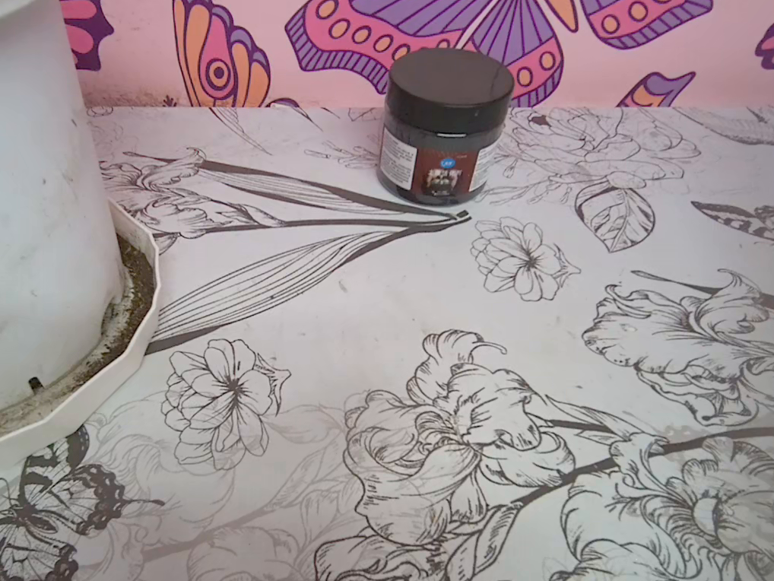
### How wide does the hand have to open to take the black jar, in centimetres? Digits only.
6

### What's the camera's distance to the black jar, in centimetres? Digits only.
27

